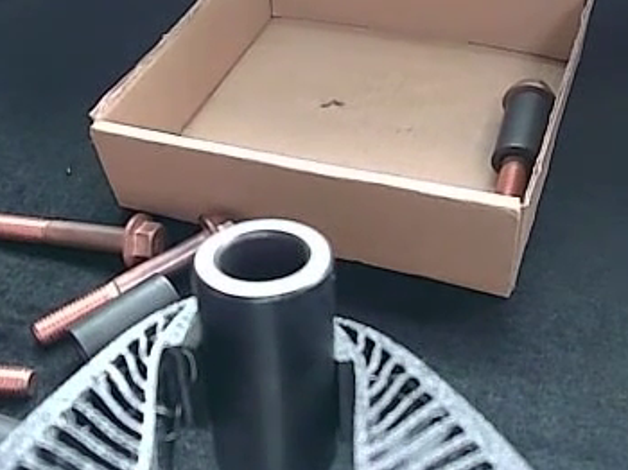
- What's the camera depth reading for the black sleeve at (264, 393) (metres)?
- The depth is 0.117 m.
- What's the camera depth reading for the spot at pixel (221, 343) (metres)?
- The depth is 0.115 m.
- What's the camera depth reading for the spot at pixel (237, 33) (metres)?
- The depth is 0.386 m.
